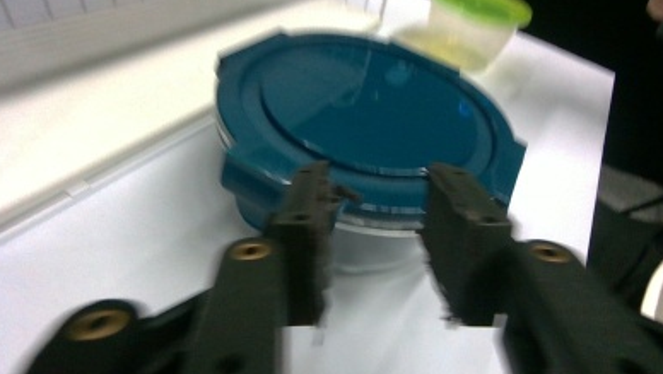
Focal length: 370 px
Check whether the camera can see a dark blue lid. Write 1 for yes and 0 for no. -> 1
please estimate depth for the yellow-green lid
Write "NOT_FOUND" for anything that's not in the picture. -> 15.0 inches, roughly.
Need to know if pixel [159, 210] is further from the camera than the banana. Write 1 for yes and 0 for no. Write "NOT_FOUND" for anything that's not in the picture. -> NOT_FOUND
Pixel [250, 282] is it farther from camera than pixel [279, 96]? Write 1 for yes and 0 for no. -> 0
Depth estimate for pixel [525, 303], please. -> 2.5 inches, roughly.
